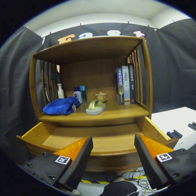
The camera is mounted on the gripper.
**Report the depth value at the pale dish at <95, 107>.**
The depth is 0.414 m.

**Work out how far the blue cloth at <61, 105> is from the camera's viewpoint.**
Depth: 0.430 m.

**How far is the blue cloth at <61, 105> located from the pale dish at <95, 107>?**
About 0.180 m, straight-line.

